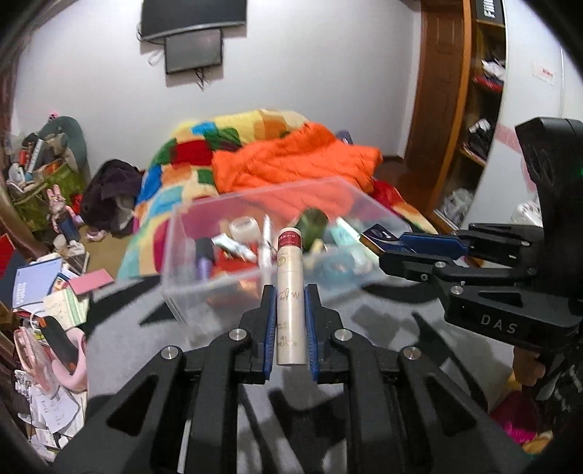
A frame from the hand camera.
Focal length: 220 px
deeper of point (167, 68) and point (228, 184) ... point (167, 68)
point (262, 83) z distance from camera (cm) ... 138.4
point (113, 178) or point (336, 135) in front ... point (113, 178)
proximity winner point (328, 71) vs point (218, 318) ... point (218, 318)
